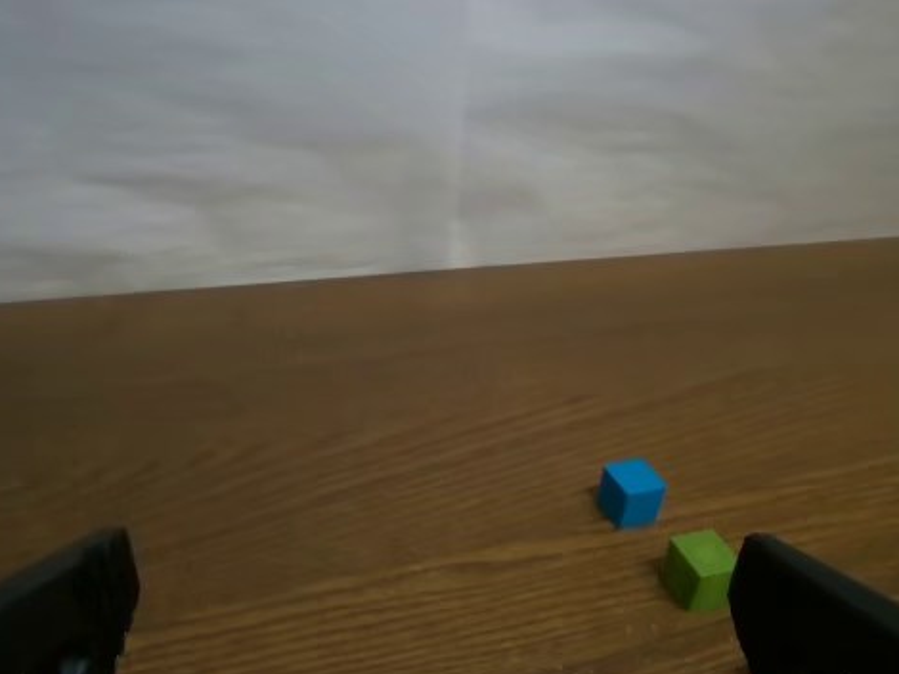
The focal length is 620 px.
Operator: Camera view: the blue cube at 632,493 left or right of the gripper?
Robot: right
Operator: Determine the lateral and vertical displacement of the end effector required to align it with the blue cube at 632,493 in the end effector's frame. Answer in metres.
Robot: right: 0.101m, down: 0.154m
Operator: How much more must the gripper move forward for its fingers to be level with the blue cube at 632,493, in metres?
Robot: 0.206m
